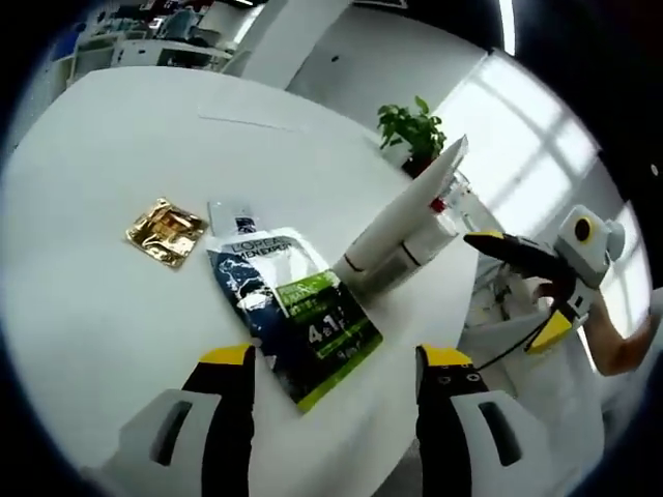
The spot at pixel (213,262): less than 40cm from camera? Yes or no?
yes
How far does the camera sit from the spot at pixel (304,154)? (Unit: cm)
42.3cm
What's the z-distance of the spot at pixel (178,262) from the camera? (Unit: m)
0.146m
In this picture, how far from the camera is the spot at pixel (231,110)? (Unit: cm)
39.4cm
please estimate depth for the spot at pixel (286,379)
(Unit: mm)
137mm
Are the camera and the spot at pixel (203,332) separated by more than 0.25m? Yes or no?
no
